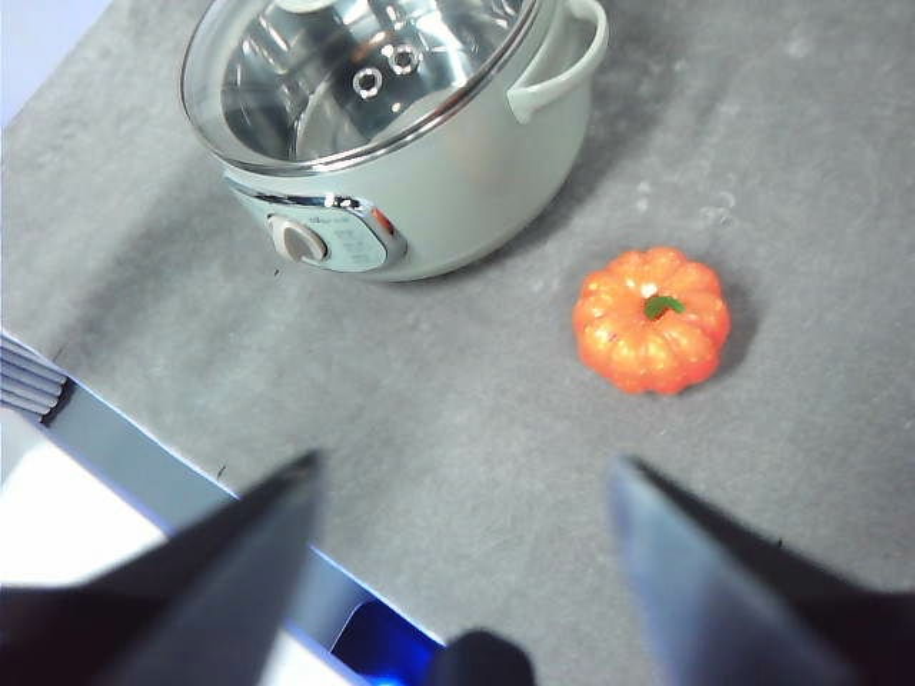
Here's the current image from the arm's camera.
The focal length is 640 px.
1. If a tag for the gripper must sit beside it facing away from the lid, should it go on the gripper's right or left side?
Right
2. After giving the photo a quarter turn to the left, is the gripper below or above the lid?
Above
